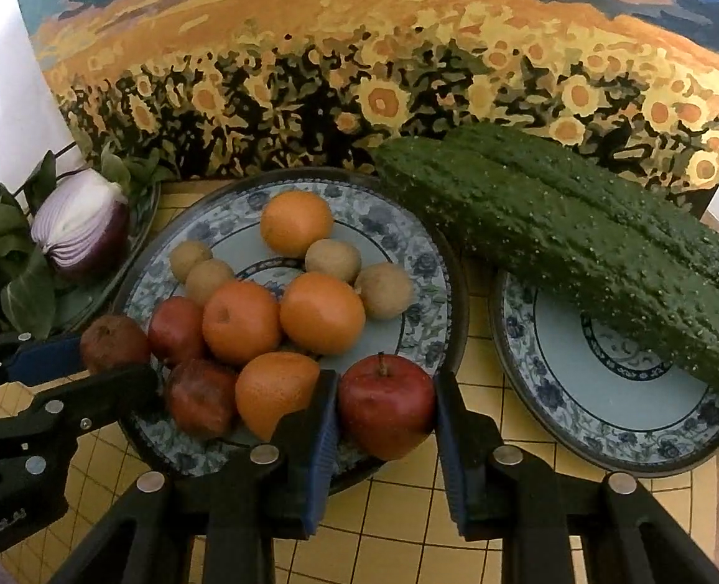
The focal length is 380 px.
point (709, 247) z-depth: 111 mm
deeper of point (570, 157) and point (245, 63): point (245, 63)
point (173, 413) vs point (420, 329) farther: point (420, 329)
